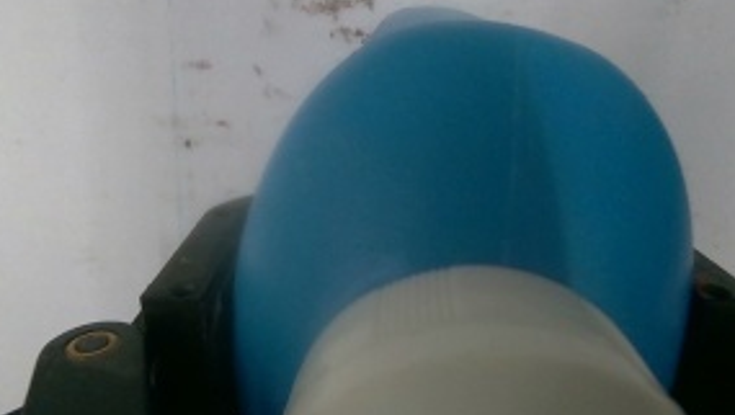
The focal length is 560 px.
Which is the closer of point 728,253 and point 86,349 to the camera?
point 86,349

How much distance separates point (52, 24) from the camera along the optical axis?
0.211 meters

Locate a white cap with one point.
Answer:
[488, 405]

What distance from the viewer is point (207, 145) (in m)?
0.223

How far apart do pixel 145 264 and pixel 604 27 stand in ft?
0.679

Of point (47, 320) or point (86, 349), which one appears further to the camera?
point (47, 320)

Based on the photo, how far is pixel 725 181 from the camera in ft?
0.724

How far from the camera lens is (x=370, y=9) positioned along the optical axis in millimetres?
205

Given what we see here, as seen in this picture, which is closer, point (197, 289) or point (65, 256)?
point (197, 289)

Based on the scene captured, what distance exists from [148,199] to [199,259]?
0.163 m

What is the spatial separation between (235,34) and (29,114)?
0.092m

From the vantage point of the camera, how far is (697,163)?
0.719 feet

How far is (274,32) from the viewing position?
209 mm

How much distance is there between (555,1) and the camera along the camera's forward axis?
202 millimetres

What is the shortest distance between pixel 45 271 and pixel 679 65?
0.896ft

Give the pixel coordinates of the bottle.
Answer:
(462, 173)

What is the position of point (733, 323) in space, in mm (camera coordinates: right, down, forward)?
(49, 16, 75)

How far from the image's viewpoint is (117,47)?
21.3cm

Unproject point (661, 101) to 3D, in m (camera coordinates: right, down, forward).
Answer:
(0.112, -0.040, 0.212)
